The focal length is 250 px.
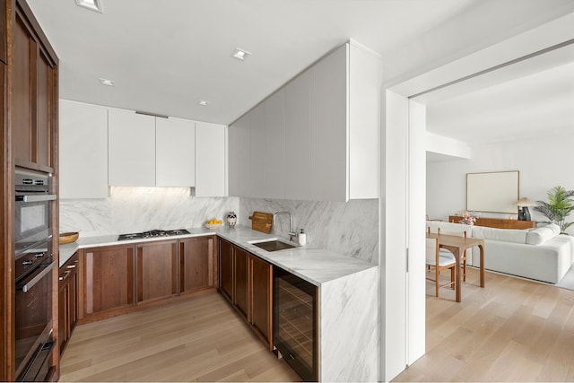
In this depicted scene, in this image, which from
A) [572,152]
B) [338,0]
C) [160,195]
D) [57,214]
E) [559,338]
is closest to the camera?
[338,0]

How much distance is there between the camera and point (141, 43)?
1668mm

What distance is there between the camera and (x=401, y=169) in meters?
1.91

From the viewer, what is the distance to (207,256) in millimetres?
3271

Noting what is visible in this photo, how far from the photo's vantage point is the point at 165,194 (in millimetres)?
3520

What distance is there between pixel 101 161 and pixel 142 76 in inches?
51.7

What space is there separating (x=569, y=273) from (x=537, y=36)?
496cm

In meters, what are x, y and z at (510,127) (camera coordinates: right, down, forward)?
(4.26, -1.21, 4.67)

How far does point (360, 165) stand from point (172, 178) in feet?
8.47

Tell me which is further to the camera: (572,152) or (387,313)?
(572,152)

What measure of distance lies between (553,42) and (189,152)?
137 inches

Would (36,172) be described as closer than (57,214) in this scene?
Yes

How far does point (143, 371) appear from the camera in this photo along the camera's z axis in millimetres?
1911

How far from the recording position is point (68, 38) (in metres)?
1.60

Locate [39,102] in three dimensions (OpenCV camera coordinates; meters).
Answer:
(-1.51, -0.54, 1.50)

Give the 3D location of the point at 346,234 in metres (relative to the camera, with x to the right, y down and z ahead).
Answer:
(0.53, 0.38, 2.17)

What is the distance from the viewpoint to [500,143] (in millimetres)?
6133

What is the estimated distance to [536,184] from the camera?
5.63m

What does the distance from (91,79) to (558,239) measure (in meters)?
6.79

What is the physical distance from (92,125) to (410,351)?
3886 millimetres

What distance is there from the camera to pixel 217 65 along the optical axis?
1.95m

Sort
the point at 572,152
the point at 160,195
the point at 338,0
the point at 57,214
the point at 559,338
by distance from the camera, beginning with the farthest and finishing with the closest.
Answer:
the point at 572,152, the point at 160,195, the point at 559,338, the point at 57,214, the point at 338,0
